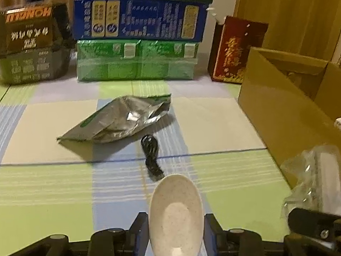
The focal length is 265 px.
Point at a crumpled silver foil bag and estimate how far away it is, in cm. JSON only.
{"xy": [122, 121], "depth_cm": 39.1}
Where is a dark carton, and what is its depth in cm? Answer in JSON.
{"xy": [30, 43], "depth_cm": 43.9}
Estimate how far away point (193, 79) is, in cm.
60.4
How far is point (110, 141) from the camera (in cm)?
36.6
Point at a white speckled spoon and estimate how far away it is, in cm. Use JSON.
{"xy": [176, 213], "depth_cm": 15.7}
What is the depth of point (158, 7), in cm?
46.8
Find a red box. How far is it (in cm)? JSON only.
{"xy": [236, 50], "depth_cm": 54.5}
